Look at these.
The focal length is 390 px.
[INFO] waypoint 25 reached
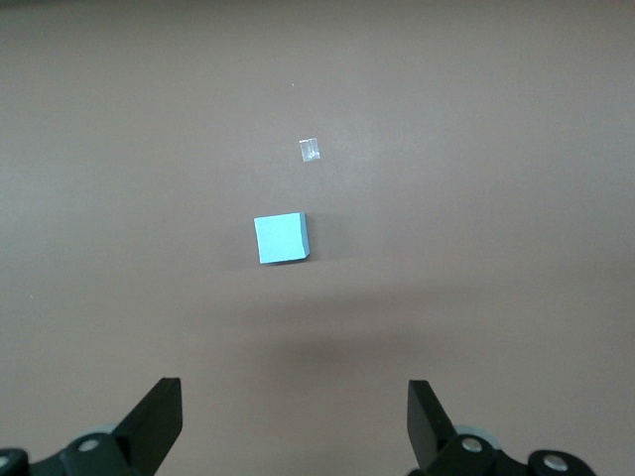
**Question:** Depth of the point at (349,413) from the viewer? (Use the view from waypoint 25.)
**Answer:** roughly 565 mm

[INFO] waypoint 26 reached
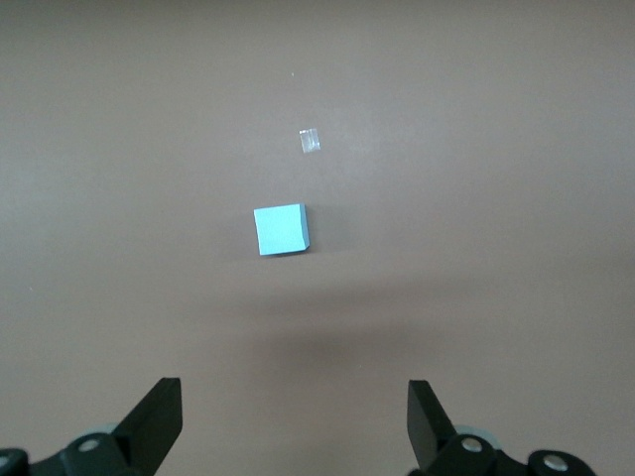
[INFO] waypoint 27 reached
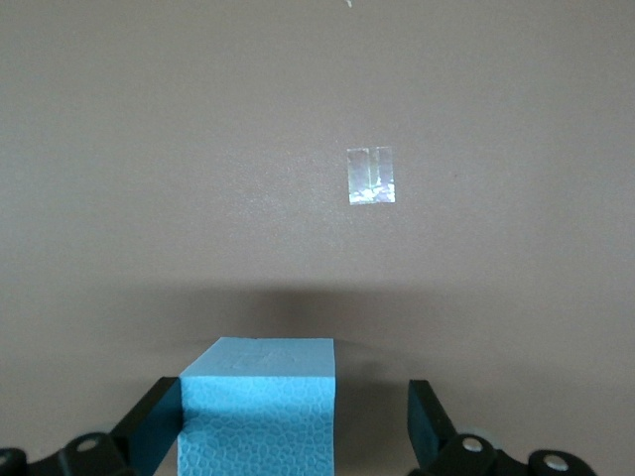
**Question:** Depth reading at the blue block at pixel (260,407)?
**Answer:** roughly 147 mm

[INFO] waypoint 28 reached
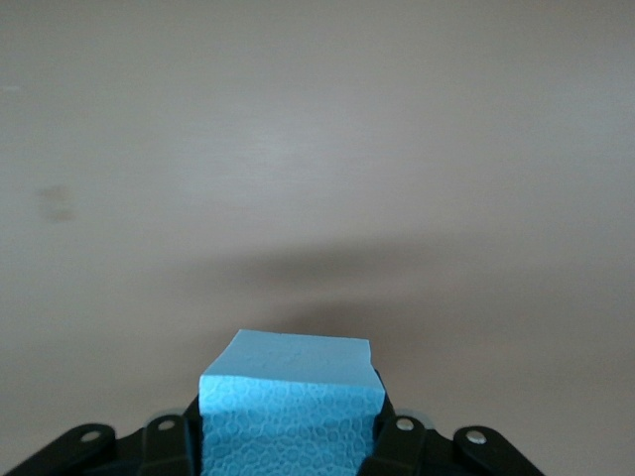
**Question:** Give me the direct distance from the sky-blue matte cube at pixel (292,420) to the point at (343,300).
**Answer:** roughly 204 mm

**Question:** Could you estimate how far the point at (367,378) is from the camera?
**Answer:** roughly 131 mm

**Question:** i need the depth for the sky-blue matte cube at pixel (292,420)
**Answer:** roughly 124 mm

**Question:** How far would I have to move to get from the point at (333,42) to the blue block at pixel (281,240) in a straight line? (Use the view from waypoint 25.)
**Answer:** roughly 283 mm

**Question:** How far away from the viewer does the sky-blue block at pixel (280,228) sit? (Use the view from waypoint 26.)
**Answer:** roughly 499 mm

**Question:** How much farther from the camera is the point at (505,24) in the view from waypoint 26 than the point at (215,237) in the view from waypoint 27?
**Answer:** 305 mm

